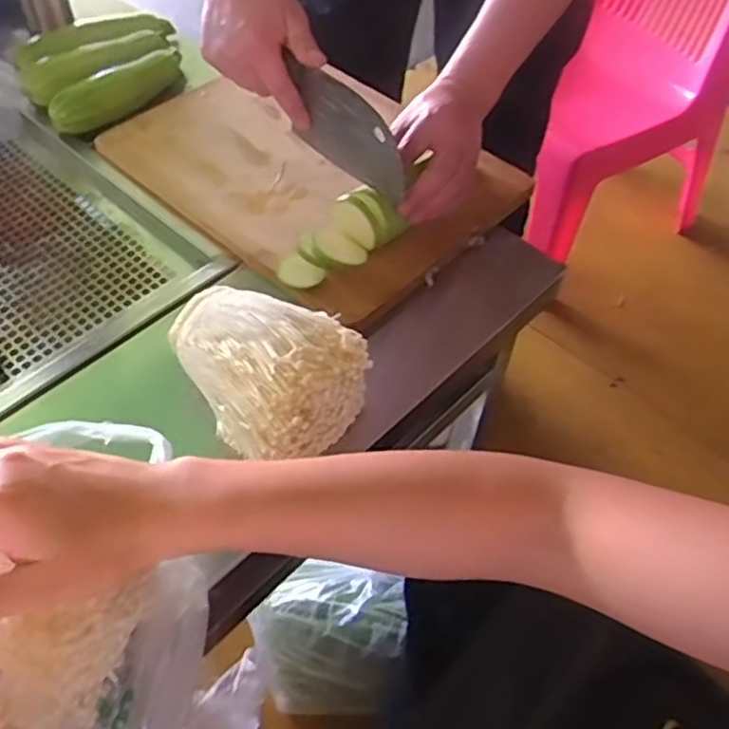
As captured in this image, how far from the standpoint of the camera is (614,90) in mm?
1476

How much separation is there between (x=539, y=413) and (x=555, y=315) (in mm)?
225

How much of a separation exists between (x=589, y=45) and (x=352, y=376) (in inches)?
44.60

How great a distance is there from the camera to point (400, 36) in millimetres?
1056

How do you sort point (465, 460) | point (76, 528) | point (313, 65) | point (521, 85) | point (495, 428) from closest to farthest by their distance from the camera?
point (76, 528)
point (465, 460)
point (313, 65)
point (521, 85)
point (495, 428)

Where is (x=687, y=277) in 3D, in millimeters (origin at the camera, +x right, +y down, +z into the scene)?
(727, -195, 1677)

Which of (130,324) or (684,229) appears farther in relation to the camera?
(684,229)

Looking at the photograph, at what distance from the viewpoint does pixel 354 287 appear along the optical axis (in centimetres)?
70.7

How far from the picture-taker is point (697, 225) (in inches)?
70.25

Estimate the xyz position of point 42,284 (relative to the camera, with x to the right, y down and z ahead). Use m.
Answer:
(-0.327, -0.081, 0.757)

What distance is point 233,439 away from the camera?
59.9 cm

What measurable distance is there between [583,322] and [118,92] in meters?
1.009

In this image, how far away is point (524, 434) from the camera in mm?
1400

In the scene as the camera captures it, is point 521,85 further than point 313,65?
Yes

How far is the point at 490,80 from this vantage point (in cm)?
113.3

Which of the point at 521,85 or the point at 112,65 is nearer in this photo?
the point at 112,65

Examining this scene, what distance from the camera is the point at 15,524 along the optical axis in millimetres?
333

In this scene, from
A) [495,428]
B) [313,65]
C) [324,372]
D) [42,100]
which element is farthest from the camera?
[495,428]

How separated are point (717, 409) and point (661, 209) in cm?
57.1

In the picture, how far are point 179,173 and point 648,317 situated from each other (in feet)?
3.676

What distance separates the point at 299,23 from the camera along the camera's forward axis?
0.672 meters

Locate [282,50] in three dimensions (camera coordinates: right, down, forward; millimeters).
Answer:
(-75, -285, 677)

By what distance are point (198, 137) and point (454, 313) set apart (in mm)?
357
